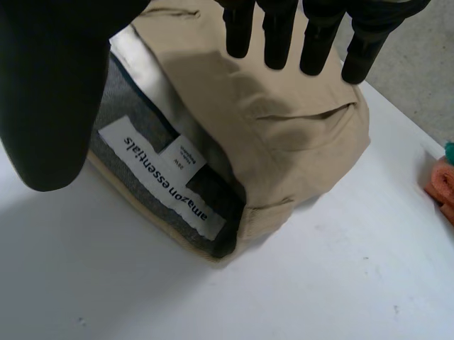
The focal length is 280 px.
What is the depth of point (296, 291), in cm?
14.9
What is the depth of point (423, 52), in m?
0.587
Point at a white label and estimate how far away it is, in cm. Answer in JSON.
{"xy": [183, 159], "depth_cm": 16.4}
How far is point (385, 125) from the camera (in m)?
0.465
